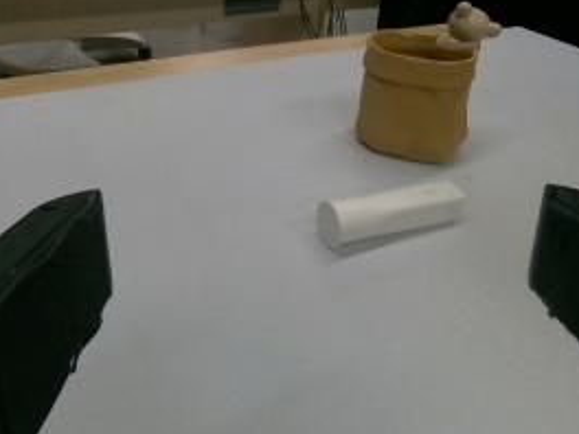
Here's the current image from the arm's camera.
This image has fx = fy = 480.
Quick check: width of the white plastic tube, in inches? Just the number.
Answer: 0.9
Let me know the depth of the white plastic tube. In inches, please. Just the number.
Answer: 10.7
